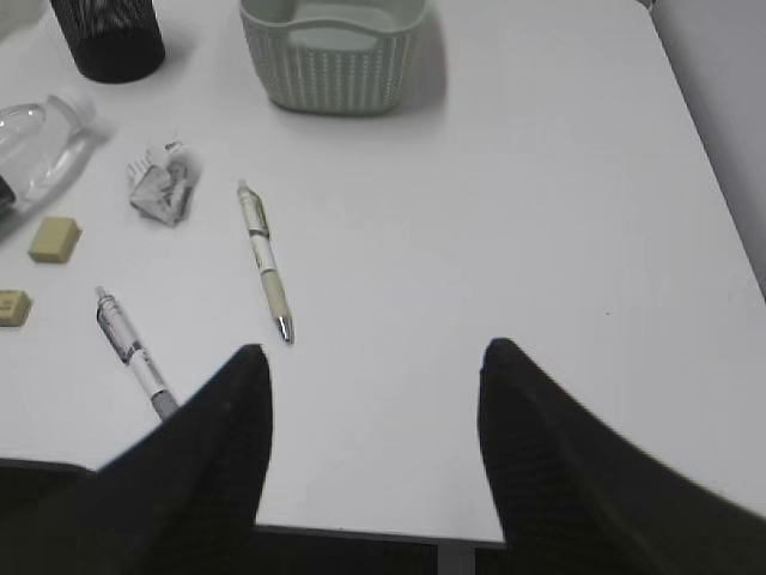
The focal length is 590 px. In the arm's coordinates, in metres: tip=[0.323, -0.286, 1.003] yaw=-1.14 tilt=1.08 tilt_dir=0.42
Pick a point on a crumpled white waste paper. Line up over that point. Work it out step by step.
Crumpled white waste paper: pixel (163, 187)
Where the gripper would land: below the image
Error right in the image ~ -0.144 m
Error up in the image ~ 0.250 m
Image right, in the arm's axes = (cos(yaw), sin(yaw)) = (cos(-1.14), sin(-1.14)) = (0.418, -0.909)
Image up, in the arm's axes = (-sin(yaw), cos(yaw)) = (0.909, 0.418)
Move = error right * image right + error up * image up = -0.144 * (0.418, -0.909) + 0.250 * (0.909, 0.418) = (0.167, 0.235) m
Target = tip + move = (0.323, -0.286) + (0.167, 0.235) = (0.490, -0.051) m
Distance to move = sqrt(0.167**2 + 0.235**2) = 0.288 m
Lined up before the move (within 0.02 m)? 0.288 >= 0.02, so no
